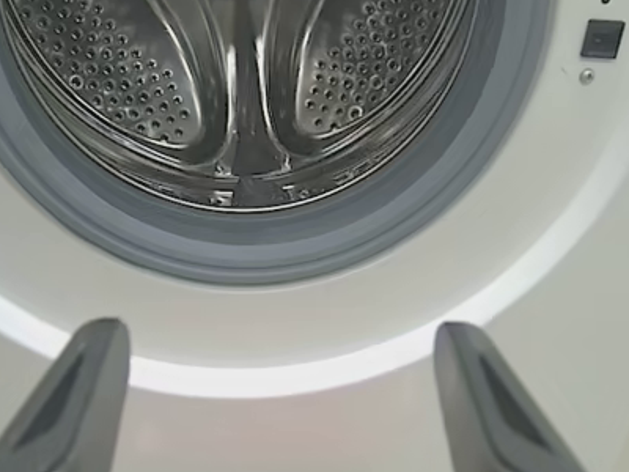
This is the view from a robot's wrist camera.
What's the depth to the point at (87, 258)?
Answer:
0.439 metres.
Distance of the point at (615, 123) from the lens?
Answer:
0.431 metres.
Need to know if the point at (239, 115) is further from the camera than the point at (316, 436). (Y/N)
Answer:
Y.
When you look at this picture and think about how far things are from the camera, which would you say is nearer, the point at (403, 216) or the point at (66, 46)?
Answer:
The point at (403, 216).
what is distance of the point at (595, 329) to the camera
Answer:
0.483 metres.
